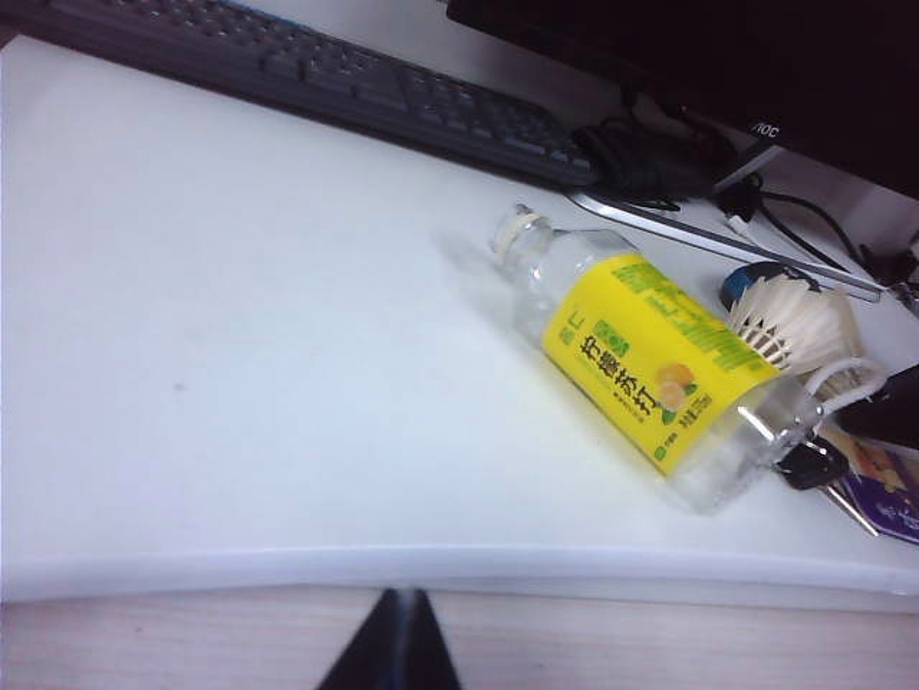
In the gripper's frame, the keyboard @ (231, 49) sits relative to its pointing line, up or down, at 45 millimetres up.
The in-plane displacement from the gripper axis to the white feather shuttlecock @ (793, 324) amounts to 174 millimetres right and 75 millimetres down.
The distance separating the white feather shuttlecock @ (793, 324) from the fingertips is 306 millimetres.
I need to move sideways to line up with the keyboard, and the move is 138 millimetres left.
